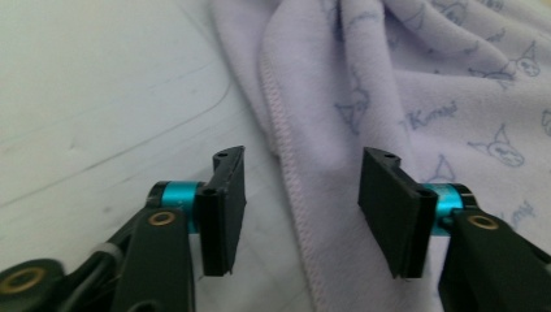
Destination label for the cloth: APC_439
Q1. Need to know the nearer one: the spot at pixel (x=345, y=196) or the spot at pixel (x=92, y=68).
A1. spot at pixel (x=345, y=196)

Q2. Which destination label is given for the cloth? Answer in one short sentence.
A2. The cloth's destination label is APC_439.

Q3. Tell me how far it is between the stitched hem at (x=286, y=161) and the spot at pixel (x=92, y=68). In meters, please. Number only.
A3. 0.099

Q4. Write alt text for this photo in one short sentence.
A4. Two black gripper fingers reach toward a pale lilac cloth with a printed pattern, lying on a whitish surface.

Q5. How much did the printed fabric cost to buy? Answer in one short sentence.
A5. The photo doesn't show what the fabric cost, so I can't tell.

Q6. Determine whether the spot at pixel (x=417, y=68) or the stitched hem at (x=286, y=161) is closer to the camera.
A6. stitched hem at (x=286, y=161)

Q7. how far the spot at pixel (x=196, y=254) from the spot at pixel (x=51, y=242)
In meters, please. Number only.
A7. 0.049

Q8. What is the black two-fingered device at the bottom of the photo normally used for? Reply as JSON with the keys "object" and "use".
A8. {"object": "gripper", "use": "grasping and holding things"}

